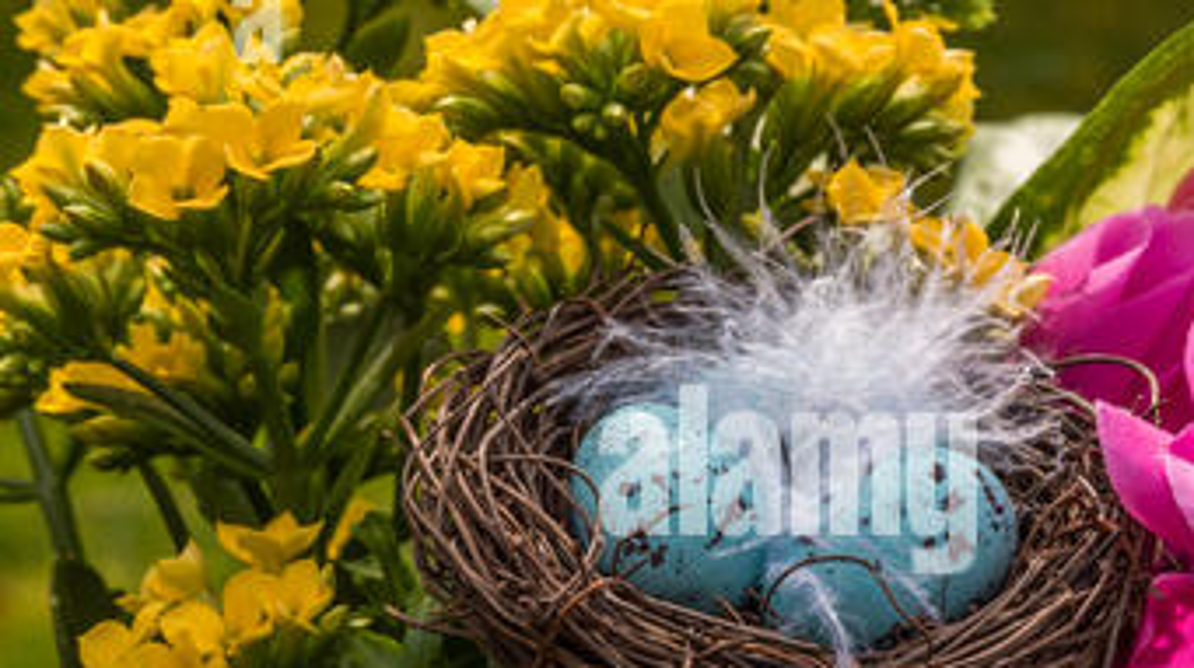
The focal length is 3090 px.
Let's figure out how wide the blue egg at [670, 508] is. Give it in mm. Return JSON. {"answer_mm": 23}
If I'm looking through this camera, how far away is the bird nest at [740, 662], in mm? Return JSON. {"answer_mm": 373}
